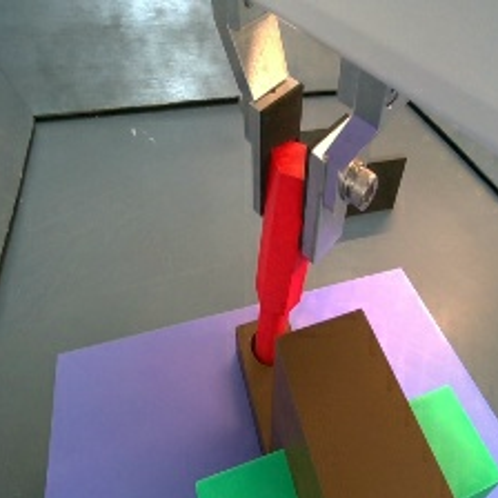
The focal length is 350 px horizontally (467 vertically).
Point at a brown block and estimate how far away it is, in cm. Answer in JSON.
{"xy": [372, 490], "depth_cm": 8.9}
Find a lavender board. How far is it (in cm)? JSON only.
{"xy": [141, 419], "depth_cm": 17.8}
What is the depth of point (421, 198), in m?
0.410
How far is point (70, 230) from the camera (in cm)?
33.8
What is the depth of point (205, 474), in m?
0.165
